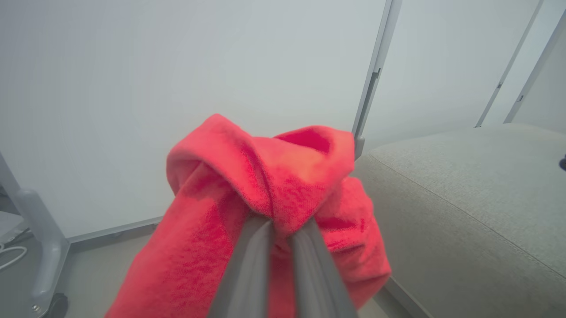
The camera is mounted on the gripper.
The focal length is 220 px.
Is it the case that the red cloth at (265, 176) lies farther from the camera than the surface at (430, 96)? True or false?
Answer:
False
